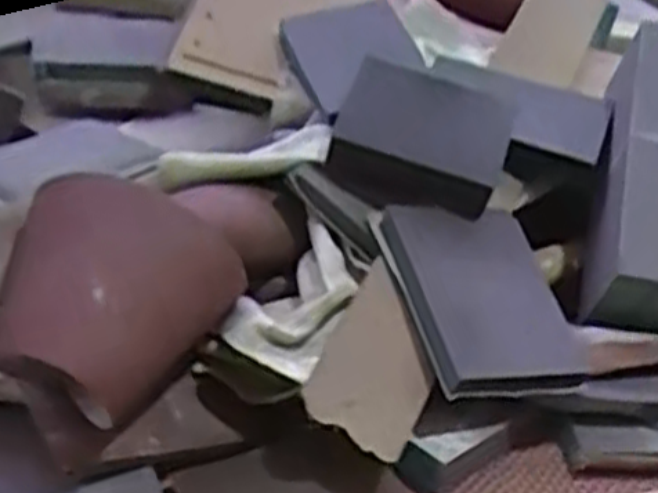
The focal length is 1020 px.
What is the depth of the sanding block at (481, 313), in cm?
56.6
